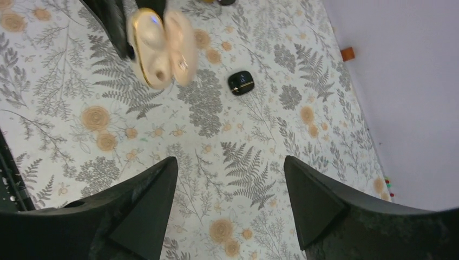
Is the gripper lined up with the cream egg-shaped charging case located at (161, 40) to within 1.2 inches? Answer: No.
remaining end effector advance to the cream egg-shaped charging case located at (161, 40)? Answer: 0.069 meters.
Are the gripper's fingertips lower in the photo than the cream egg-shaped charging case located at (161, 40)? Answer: Yes.
